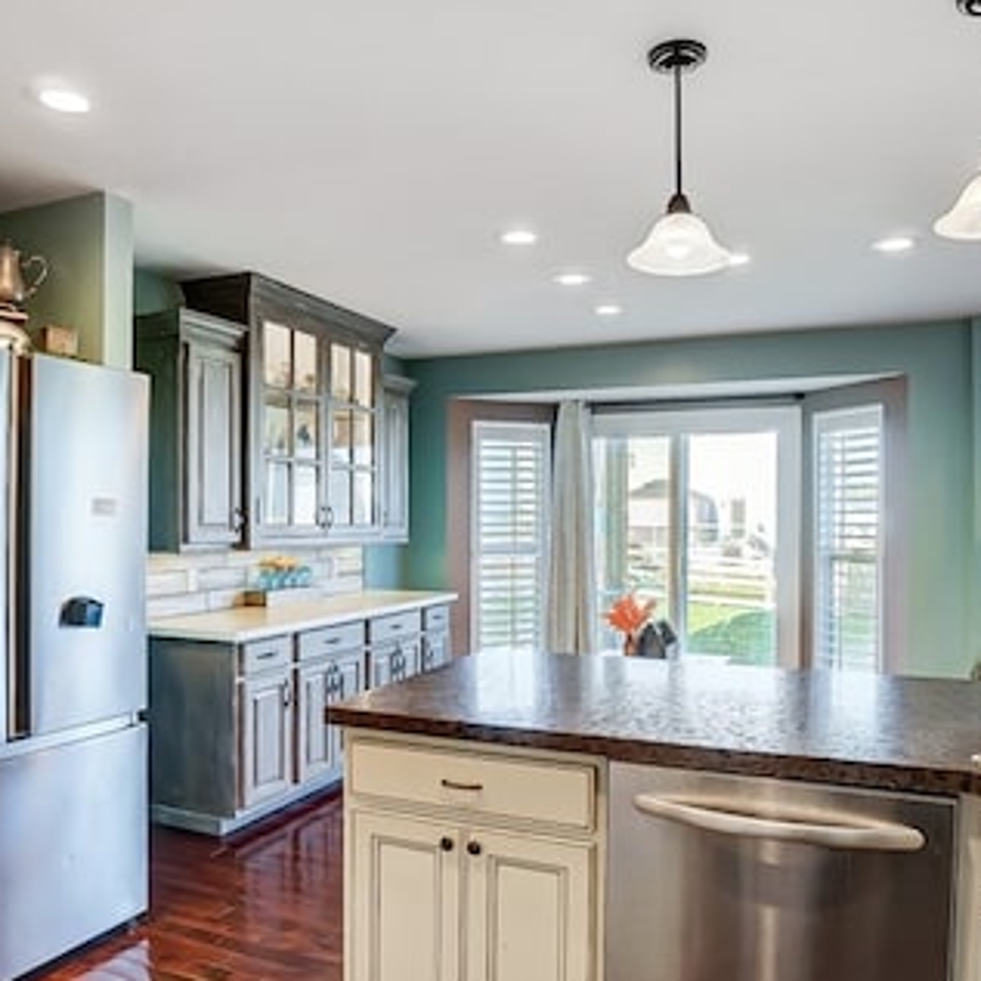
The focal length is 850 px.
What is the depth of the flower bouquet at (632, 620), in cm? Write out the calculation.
Edge pixels: (629, 591), (629, 656)
Physical span ≈ 24.2 cm
Span in the image = 656 − 591 = 65 px
Depth = focal length × physical span ÷ span in the image = 850 × 24.2 ÷ 65 = 316.5 cm
